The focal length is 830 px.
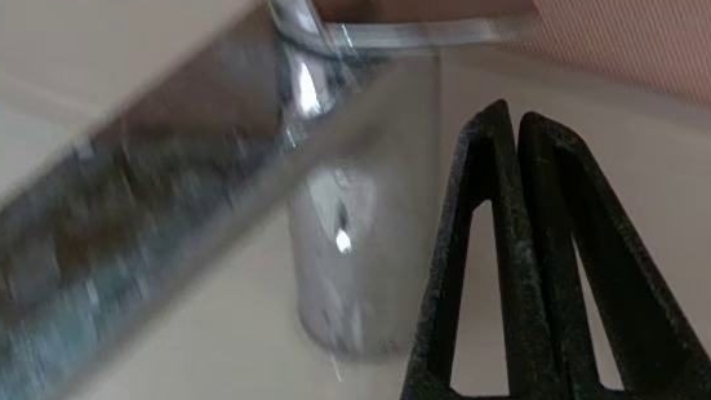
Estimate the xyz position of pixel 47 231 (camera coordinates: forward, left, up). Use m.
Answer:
(0.160, 0.055, -0.006)

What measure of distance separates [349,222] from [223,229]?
64 millimetres

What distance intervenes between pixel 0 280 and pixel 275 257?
156 millimetres

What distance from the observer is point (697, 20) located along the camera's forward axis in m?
0.22

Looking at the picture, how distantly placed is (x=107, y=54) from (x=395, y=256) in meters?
0.18

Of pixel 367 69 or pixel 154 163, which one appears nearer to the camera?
pixel 154 163

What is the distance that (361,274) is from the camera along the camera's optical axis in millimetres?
239

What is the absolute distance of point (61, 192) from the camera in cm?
16.7

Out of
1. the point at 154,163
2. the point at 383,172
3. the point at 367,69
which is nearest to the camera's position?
the point at 154,163

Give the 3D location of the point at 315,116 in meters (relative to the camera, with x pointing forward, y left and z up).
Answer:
(0.186, 0.008, 0.019)

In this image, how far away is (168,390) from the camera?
0.28m

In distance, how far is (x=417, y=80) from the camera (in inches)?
8.15

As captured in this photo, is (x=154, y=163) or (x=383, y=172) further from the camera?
(x=383, y=172)

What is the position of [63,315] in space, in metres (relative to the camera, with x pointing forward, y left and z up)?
(0.147, 0.048, -0.019)

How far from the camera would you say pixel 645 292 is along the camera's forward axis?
9.4 cm

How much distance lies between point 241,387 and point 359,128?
0.366ft

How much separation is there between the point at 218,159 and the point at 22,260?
0.134 ft

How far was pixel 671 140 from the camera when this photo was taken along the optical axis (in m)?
0.23

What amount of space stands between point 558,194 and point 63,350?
8.6 centimetres

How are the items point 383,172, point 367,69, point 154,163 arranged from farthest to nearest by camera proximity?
point 383,172
point 367,69
point 154,163

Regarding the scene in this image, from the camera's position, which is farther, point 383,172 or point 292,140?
point 383,172

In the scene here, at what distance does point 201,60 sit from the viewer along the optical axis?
0.652 feet

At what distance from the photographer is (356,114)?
19.5cm
